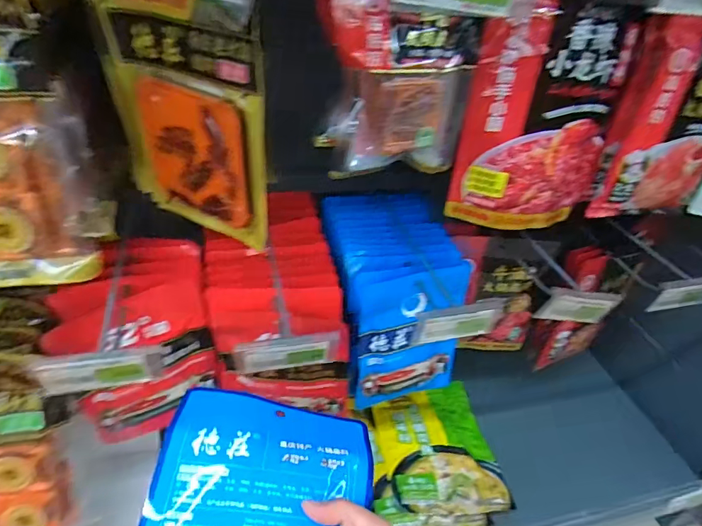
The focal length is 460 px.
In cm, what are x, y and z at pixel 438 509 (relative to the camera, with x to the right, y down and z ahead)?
(12.5, 35.3, 63.6)

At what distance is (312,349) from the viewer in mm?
447

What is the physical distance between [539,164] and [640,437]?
0.642 meters

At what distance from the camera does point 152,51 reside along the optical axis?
397mm

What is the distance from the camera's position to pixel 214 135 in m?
0.390

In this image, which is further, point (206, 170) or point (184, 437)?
point (206, 170)

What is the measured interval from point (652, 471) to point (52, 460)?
0.955 meters

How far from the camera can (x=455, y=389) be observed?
2.726 feet

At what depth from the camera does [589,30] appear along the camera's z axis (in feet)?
1.518

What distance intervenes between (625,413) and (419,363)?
0.517 meters

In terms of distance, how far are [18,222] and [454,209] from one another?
0.434 metres

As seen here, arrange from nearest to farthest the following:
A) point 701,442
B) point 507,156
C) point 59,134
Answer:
point 59,134
point 507,156
point 701,442

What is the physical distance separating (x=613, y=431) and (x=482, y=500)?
1.331 ft

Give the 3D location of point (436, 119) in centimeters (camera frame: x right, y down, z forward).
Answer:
(7.8, -13.0, 41.9)

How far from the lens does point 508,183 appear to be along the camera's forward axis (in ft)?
1.734

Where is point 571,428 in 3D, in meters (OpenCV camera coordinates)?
(0.478, 0.360, 0.961)

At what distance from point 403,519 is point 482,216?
1.388 ft

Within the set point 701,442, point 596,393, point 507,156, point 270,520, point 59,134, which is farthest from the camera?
point 596,393

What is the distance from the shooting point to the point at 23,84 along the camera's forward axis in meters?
0.347

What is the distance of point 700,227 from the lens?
0.626 m

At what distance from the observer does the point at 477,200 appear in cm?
54.5

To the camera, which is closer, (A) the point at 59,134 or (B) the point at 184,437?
(B) the point at 184,437

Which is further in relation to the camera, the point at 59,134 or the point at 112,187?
the point at 112,187
